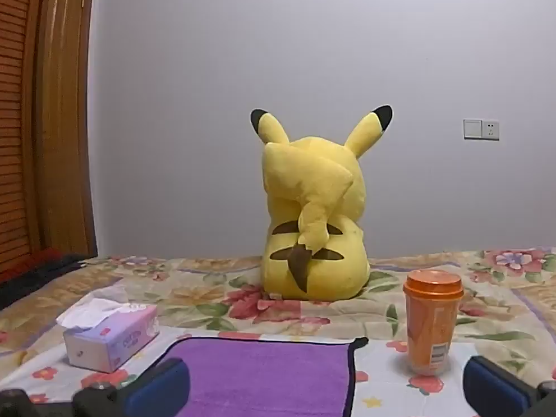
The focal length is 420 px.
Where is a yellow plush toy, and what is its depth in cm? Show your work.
Pixel: (315, 256)
Edges: (322, 138), (328, 300)
Size in the image = √((328 - 322)² + (300 - 138)²) = 162 px
Physical size ≈ 35.8 cm
Distance = focal length · physical size / size in the image = 420 · 35.8 / 162 = 92.8 cm
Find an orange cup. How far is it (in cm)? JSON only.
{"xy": [433, 293], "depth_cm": 51.3}
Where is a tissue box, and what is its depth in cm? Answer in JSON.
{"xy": [103, 347], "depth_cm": 52.3}
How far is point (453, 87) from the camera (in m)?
1.703
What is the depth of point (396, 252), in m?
1.911
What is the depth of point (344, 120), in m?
1.787
